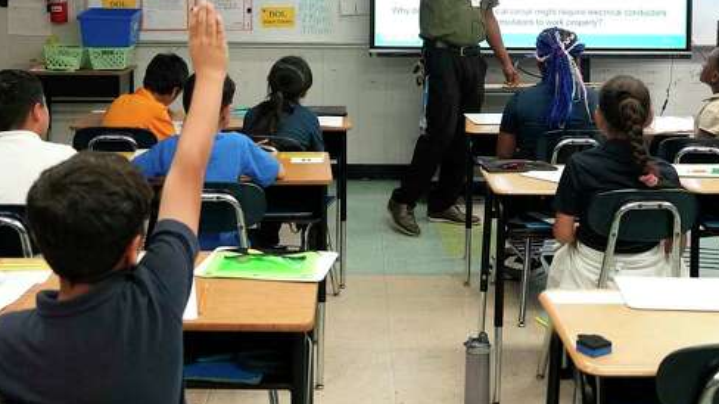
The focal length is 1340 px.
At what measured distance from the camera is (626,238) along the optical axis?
4219mm

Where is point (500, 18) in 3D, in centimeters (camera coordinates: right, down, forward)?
(94, -123, 890)

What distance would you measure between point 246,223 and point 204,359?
1.32 metres

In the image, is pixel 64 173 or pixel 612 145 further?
pixel 612 145

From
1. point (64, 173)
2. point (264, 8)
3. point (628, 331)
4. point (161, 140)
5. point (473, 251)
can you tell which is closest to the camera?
point (64, 173)

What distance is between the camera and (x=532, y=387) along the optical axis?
4769 mm

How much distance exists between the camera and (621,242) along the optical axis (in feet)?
14.2

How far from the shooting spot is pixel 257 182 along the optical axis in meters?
4.88

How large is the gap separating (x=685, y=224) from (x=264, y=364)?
1.67 metres

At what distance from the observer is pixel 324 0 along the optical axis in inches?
353

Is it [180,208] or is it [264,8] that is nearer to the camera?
[180,208]

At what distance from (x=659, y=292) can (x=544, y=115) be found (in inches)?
120

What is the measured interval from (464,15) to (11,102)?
3.78m

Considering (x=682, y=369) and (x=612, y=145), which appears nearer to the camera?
(x=682, y=369)

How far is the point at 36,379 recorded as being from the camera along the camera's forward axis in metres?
2.20

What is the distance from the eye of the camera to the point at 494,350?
16.8 feet

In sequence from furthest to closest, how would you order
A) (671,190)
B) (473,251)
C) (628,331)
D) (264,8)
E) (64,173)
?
(264,8) → (473,251) → (671,190) → (628,331) → (64,173)

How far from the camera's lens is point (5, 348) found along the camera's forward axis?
2.22 m

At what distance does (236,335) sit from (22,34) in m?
6.40

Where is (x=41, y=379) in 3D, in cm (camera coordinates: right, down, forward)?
(-51, 29, 219)

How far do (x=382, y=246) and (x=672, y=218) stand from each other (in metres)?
3.03

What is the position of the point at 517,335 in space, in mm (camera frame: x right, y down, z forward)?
(647, 545, 5425)

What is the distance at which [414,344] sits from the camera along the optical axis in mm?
5307
